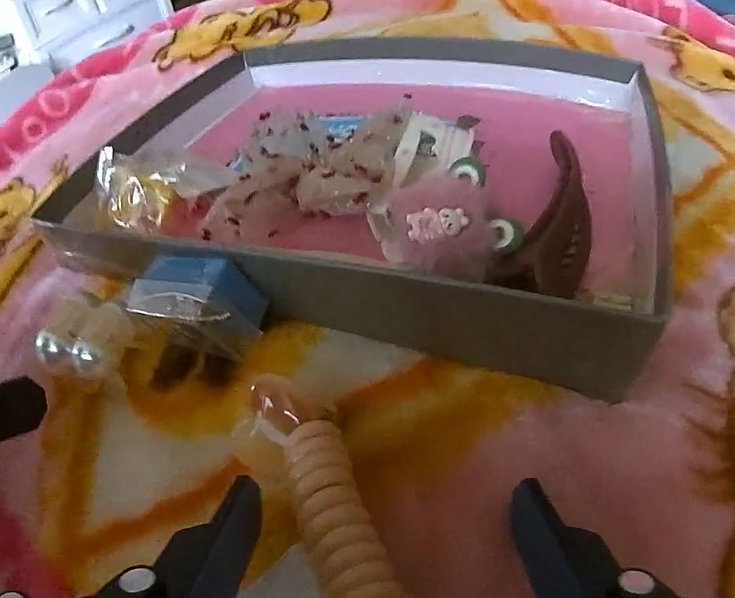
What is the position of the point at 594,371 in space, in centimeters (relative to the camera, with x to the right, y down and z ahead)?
(6.8, 2.0, 12.9)

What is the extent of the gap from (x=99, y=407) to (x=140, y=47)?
54.9 cm

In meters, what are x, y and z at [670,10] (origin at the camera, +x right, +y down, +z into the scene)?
(0.291, -0.304, 0.336)

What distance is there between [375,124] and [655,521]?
191 millimetres

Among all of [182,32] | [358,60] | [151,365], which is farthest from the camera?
[182,32]

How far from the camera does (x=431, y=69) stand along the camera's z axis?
30.7 centimetres

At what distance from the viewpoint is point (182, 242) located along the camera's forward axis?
0.166m

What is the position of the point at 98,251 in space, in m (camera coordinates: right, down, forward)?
(-0.131, -0.027, 0.205)

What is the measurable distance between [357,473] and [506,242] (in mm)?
84

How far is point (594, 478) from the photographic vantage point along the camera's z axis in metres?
0.117

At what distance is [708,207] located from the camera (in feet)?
0.625

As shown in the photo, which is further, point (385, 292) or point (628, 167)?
point (628, 167)

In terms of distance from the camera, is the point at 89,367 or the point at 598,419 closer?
the point at 598,419

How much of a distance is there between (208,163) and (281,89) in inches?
5.42

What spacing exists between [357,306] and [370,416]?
0.036m

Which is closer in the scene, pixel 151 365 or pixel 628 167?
pixel 151 365

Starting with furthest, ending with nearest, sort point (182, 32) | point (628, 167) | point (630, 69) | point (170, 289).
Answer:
1. point (182, 32)
2. point (630, 69)
3. point (628, 167)
4. point (170, 289)

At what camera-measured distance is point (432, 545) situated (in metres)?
0.112

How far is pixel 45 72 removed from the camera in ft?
3.203

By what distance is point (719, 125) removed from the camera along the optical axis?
24.0 cm

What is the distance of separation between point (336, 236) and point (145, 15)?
62.91 inches

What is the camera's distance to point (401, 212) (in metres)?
0.154

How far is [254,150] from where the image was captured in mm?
224
